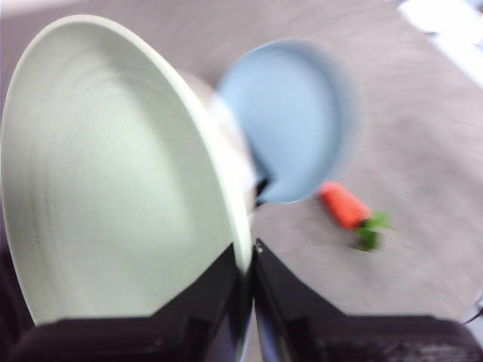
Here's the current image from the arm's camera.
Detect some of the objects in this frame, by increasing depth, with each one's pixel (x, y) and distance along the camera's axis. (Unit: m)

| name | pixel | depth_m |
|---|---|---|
| blue bowl | [292, 103] | 0.440 |
| orange toy carrot | [349, 212] | 0.495 |

